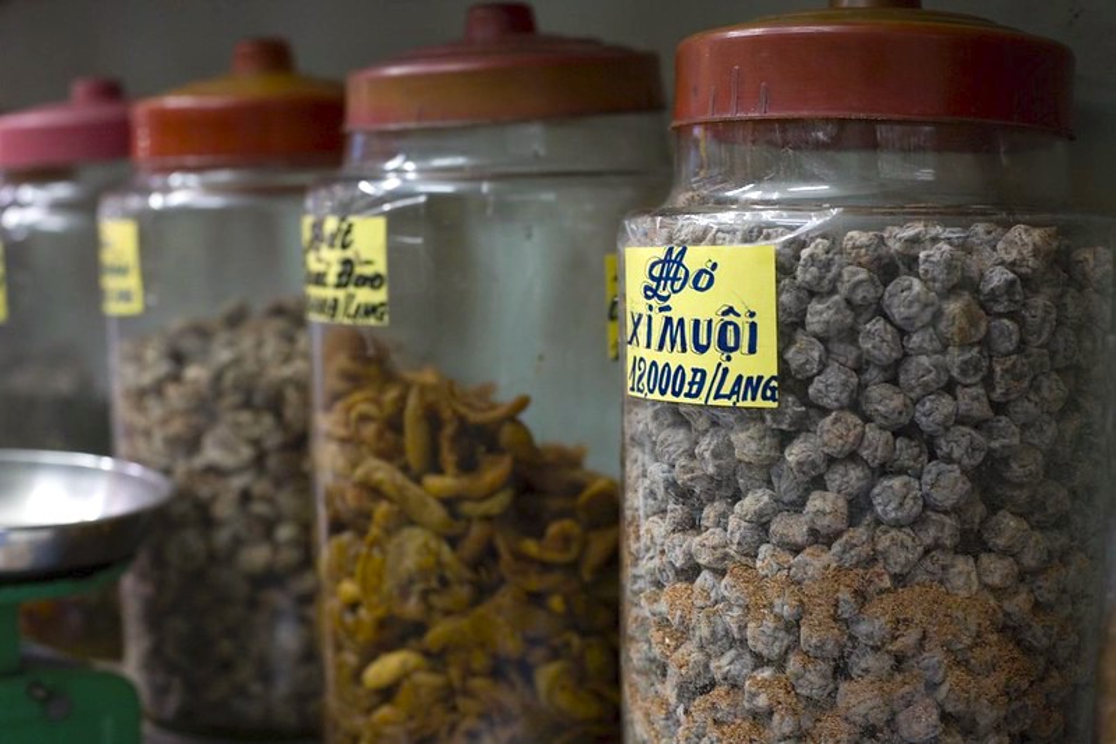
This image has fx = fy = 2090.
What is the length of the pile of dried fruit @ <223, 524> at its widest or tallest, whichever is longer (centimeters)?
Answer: 21.1
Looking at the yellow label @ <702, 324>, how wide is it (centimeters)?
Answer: 6.3
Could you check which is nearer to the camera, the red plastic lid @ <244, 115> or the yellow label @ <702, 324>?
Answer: yellow label
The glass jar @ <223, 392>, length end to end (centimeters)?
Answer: 35.4
